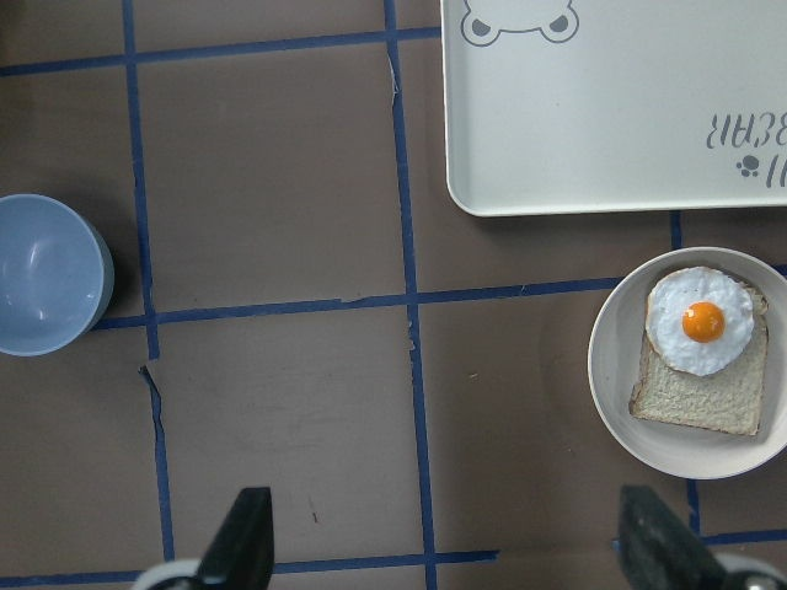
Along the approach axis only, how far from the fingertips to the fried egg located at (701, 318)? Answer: 32.0 centimeters in the pointing direction.
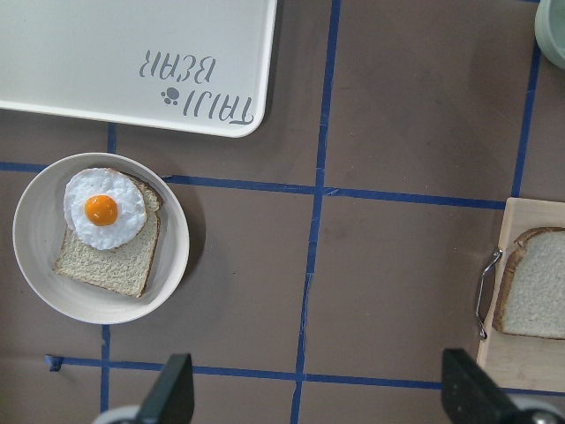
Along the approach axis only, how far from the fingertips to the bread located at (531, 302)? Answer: 31.9 centimeters in the pointing direction.
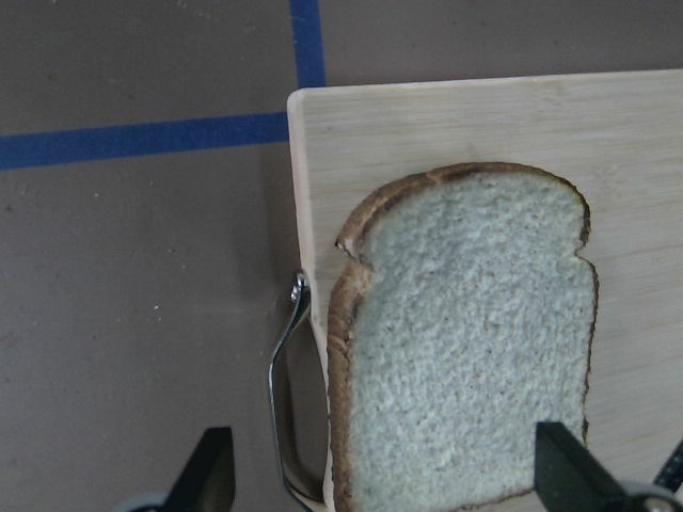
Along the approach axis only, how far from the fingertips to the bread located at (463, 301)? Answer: 2.4 centimeters in the pointing direction.
